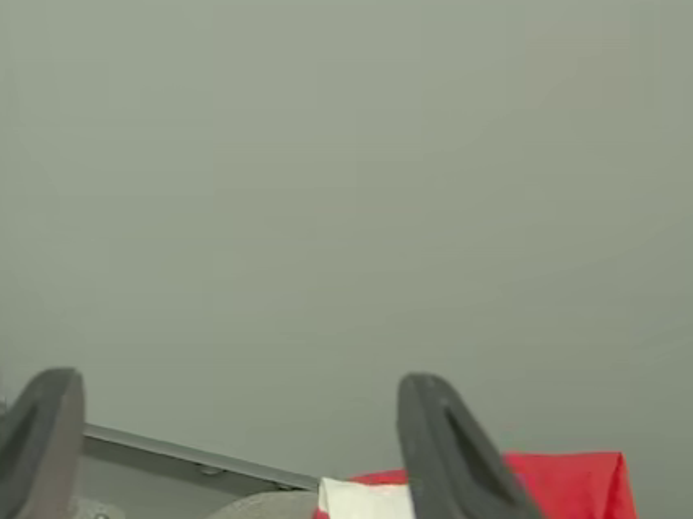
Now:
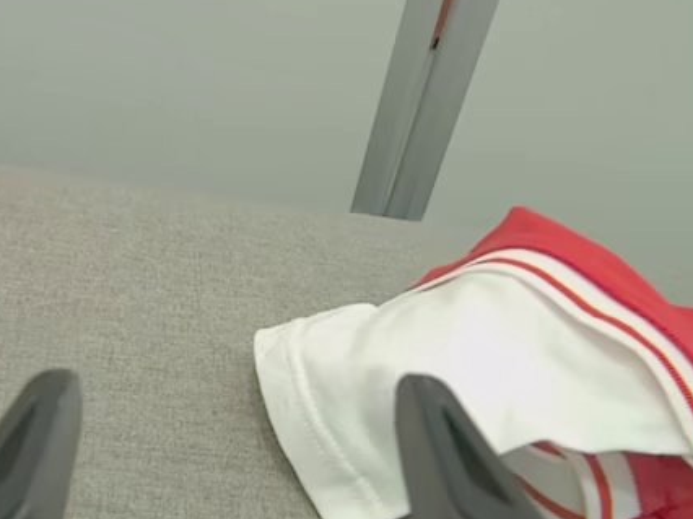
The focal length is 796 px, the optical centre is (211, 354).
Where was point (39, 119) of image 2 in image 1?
[610, 369]
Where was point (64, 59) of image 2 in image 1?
[659, 315]
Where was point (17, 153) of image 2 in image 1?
[572, 399]
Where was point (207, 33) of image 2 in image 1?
out of view
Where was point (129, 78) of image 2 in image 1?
out of view
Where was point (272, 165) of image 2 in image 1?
out of view
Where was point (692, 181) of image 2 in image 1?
out of view
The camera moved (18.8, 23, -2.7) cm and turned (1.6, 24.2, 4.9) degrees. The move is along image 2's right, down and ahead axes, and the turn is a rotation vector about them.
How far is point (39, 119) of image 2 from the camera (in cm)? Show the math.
In image 1: (610, 369)
Lens distortion: small
With the camera's turn undone = (610, 369) rotated by (-1.6, -24.2, -4.9) degrees = (246, 372)
Disparity in y = 372 − 119 = 253 px
Pixels from centre = 372 − 354 = 18 px
Depth = (focal length × move down − pixels from centre × move ahead) / disparity = (796 × 23 − 18 × (-2.7)) / 253 = (18308 − (-48.6)) / 253 = 18356.6 / 253 = 72.6 cm
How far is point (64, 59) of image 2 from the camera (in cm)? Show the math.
In image 1: (659, 315)
Lens distortion: small
With the camera's turn undone = (659, 315) rotated by (-1.6, -24.2, -4.9) degrees = (280, 321)
Disparity in y = 321 − 59 = 262 px
Pixels from centre = 321 − 354 = -33 px
Depth = (focal length × move down − pixels from centre × move ahead) / disparity = (796 × 23 − (-33) × (-2.7)) / 262 = (18308 − 89.1) / 262 = 18218.9 / 262 = 69.5 cm
